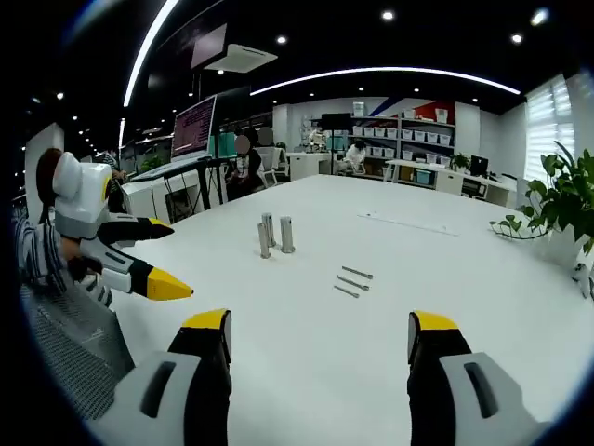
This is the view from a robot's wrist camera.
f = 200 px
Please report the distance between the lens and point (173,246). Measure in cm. 38.7
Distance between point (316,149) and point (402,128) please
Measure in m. 2.339
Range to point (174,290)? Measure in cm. 15.1
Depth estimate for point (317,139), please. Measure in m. 4.510
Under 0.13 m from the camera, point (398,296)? Nope
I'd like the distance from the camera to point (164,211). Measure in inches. 63.9
